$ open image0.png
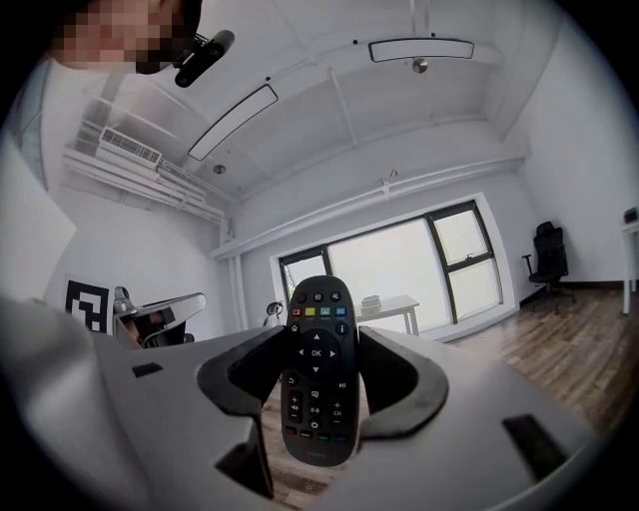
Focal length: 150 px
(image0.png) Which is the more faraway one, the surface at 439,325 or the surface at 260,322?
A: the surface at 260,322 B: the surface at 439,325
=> A
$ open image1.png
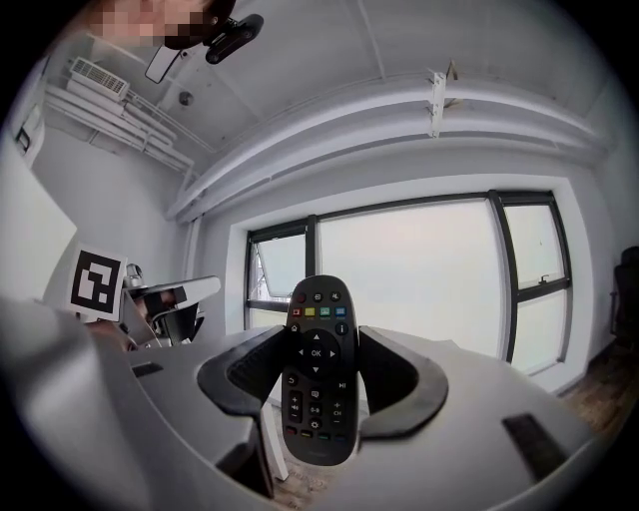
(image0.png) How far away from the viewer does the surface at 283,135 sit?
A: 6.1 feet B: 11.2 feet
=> A
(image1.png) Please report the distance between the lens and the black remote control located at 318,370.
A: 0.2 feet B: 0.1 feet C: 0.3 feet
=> C
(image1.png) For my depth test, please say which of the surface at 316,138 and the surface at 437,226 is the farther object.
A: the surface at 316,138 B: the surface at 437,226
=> B
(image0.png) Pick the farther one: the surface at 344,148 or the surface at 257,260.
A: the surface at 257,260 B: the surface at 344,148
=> A
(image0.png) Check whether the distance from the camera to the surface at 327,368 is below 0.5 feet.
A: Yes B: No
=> A
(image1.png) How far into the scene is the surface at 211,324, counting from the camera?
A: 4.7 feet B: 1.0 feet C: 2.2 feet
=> A
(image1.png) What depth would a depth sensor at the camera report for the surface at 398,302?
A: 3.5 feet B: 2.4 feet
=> A
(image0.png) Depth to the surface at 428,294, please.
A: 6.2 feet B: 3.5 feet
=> A
